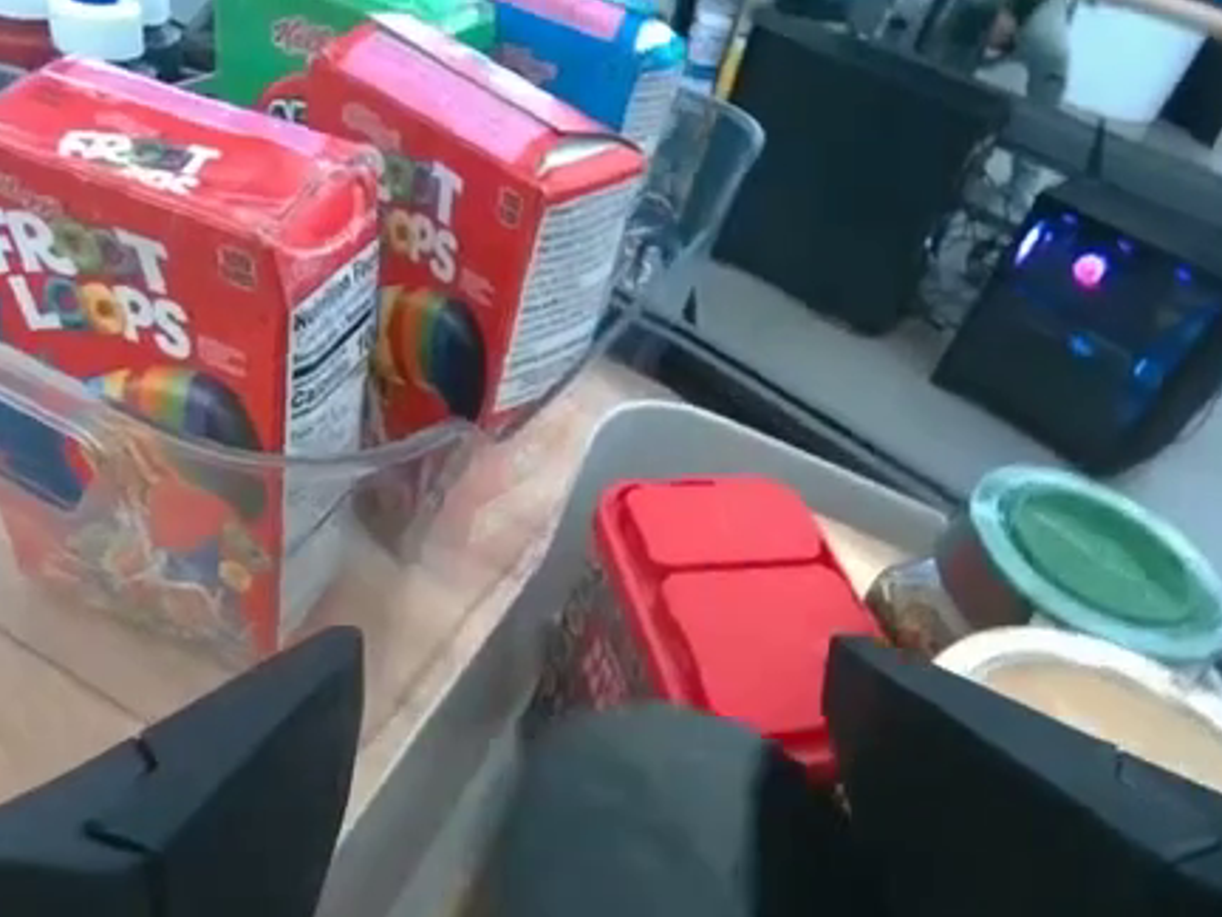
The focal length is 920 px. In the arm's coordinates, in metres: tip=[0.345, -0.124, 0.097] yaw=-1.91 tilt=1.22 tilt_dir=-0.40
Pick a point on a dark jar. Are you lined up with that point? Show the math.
Dark jar: pixel (652, 858)
Spot straight below the gripper: (606, 691)
Offset right in the picture ≈ 0.003 m
Offset up in the picture ≈ -0.022 m
Picture right, in the arm's axes = (cos(yaw), sin(yaw)) = (cos(-1.91), sin(-1.91)) = (-0.333, -0.943)
Picture up, in the arm's axes = (-sin(yaw), cos(yaw)) = (0.943, -0.333)
Move = offset right × picture right + offset up × picture up = 0.003 × (-0.333, -0.943) + (-0.022) × (0.943, -0.333) = (-0.022, 0.004) m
Goal = tip + move = (0.345, -0.124) + (-0.022, 0.004) = (0.323, -0.120) m
Distance to move = √((-0.022)² + 0.004²) = 0.022 m
Lined up (within 0.02 m)? 0.022 ≥ 0.02, so no
